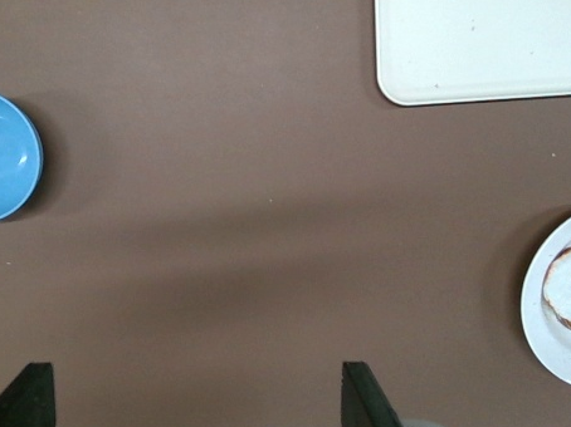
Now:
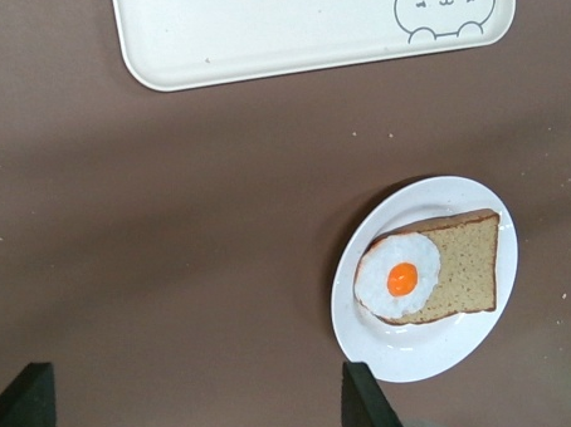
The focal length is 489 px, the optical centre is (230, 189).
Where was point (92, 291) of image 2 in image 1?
[326, 251]
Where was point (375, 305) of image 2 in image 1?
[563, 308]
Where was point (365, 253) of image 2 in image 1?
[556, 257]
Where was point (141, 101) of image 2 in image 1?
[384, 112]
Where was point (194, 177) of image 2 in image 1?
[415, 174]
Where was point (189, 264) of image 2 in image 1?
[402, 243]
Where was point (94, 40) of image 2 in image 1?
[358, 66]
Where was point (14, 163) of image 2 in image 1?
[290, 147]
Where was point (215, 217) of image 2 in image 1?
[428, 208]
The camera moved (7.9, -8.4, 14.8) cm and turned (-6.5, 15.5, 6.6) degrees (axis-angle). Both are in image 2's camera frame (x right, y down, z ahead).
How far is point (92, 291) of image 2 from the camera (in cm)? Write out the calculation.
Match in image 1: (326, 251)
Lens distortion: small
Corrected for the turn = (326, 251) rotated by (6.5, -15.5, -6.6) degrees = (196, 191)
Disparity in x = 196 - 92 = 104 px
Pixels from centre = 196 - 230 = -34 px
Depth = (focal length * move right - pixels from centre * move ahead) / disparity = (489 * 7.9 - (-34) * 14.8) / 104 = (3863.1 - (-503.2)) / 104 = 4366.3 / 104 = 42.0 cm
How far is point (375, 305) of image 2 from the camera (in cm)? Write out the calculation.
Match in image 1: (563, 308)
Lens distortion: small
Corrected for the turn = (563, 308) rotated by (6.5, -15.5, -6.6) degrees = (399, 213)
Disparity in y = 213 - 305 = -92 px
Pixels from centre = 213 - 189 = 24 px
Depth = (focal length * move down - pixels from centre * move ahead) / disparity = (489 * (-8.4) - 24 * 14.8) / (-92) = (-4107.6 - 355.2) / (-92) = -4462.8 / (-92) = 48.5 cm
